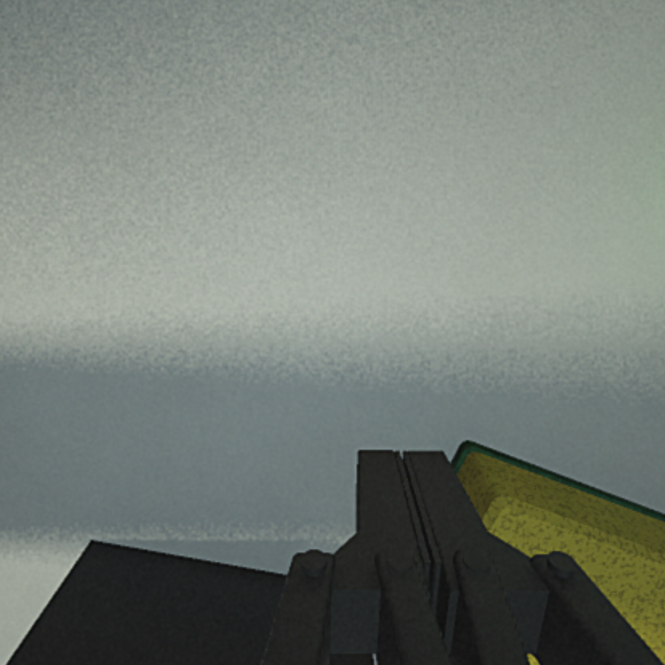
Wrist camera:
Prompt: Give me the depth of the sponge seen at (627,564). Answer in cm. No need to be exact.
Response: 12 centimeters

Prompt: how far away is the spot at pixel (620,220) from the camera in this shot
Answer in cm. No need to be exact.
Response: 13 centimeters

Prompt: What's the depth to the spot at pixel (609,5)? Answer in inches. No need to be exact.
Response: 4 inches

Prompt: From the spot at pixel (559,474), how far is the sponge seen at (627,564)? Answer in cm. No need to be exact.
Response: 3 centimeters

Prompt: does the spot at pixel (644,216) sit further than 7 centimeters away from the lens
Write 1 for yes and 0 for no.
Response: 1

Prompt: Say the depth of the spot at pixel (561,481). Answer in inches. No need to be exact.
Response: 6 inches

